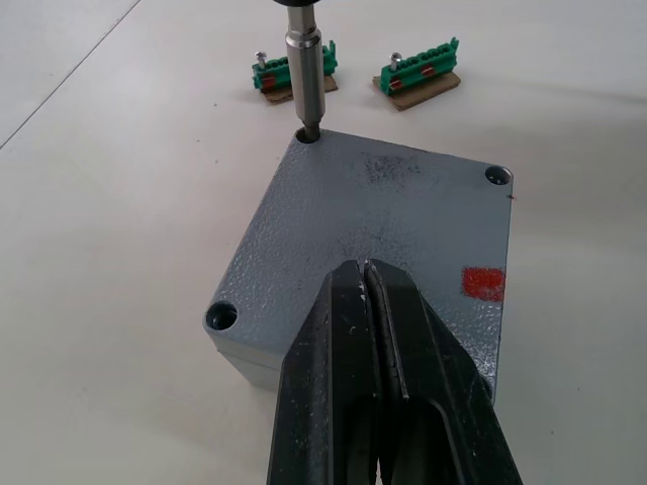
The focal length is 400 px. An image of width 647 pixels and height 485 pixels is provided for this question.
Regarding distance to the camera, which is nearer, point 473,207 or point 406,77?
point 473,207

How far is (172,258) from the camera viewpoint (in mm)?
158

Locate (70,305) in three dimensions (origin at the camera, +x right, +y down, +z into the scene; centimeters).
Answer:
(-9.5, 2.4, 14.8)

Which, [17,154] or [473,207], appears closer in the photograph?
[473,207]

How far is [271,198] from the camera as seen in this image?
0.112 m

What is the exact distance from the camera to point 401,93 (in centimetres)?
20.8

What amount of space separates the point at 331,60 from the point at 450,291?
0.527 feet

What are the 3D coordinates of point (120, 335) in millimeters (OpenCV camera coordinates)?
(-73, 34, 141)

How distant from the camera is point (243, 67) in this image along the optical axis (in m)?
0.226

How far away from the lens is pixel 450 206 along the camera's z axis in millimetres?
110

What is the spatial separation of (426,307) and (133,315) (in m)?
0.113

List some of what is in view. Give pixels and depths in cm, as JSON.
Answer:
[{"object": "lid", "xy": [379, 253], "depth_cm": 10.2}]

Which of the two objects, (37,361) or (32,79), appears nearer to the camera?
(37,361)

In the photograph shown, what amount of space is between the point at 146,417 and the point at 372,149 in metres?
0.112

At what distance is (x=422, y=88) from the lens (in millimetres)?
210

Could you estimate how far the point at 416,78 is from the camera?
203mm

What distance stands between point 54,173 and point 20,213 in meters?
0.024

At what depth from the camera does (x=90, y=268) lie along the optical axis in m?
0.157
